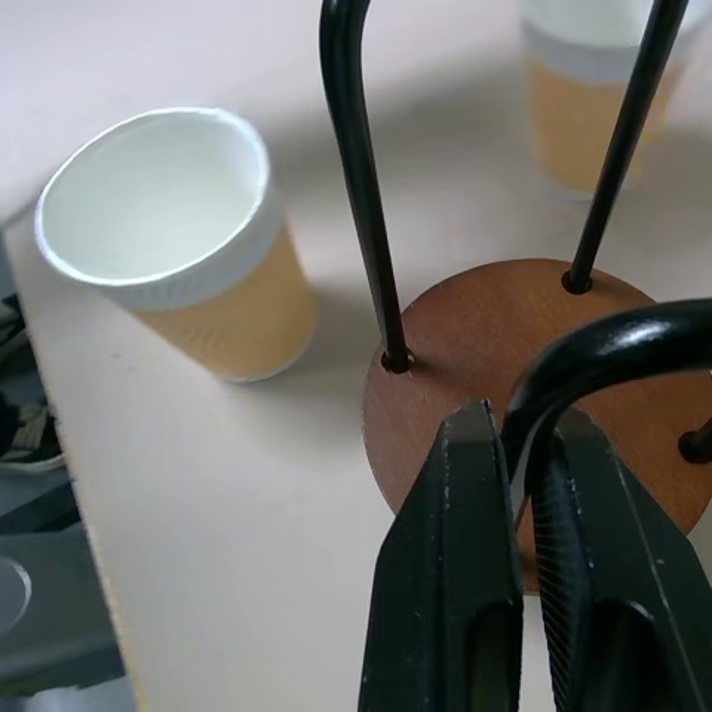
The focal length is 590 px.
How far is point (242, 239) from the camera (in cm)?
18.2
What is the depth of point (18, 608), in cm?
35.9
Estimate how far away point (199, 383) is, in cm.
25.2
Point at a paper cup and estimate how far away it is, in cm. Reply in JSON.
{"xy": [160, 215], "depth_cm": 22.8}
